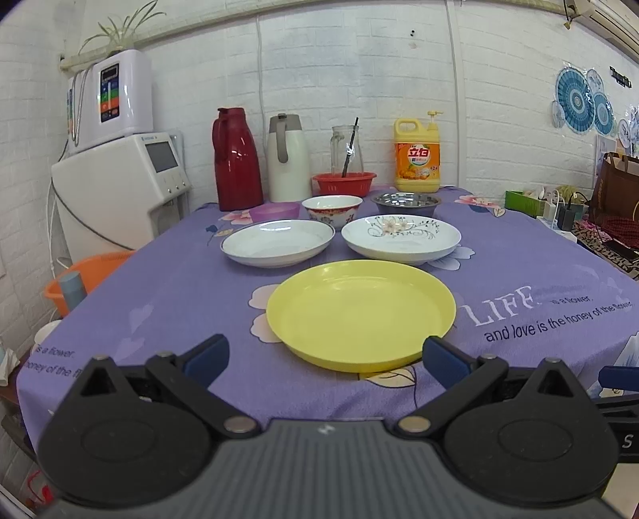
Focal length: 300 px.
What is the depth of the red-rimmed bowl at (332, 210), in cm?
53.9
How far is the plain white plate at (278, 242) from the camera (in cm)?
45.0
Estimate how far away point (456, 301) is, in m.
0.30
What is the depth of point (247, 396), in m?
0.20
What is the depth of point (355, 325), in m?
0.28
